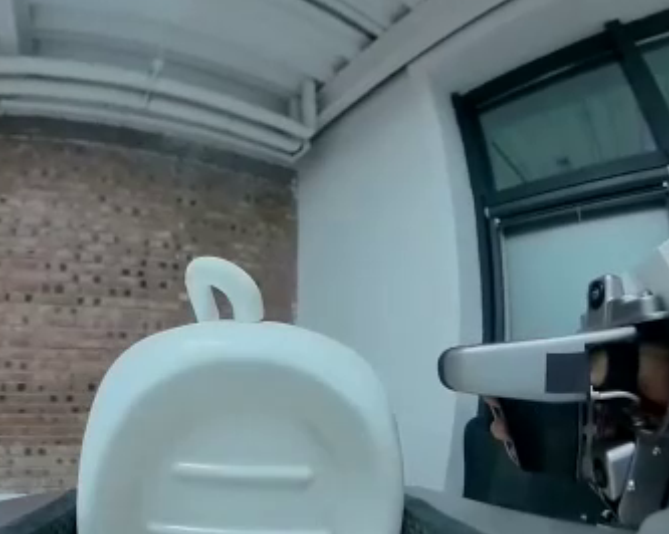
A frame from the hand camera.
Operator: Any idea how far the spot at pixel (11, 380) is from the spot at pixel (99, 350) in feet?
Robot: 1.6
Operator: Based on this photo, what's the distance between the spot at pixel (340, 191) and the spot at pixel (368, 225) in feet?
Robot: 1.1
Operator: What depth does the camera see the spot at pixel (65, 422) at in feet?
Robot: 3.1
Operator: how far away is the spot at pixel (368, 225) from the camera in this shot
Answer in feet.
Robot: 5.5
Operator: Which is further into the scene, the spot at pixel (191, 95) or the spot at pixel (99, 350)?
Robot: spot at pixel (191, 95)
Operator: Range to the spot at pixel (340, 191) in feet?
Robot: 6.2
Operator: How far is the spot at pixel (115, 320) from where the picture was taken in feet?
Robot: 4.1
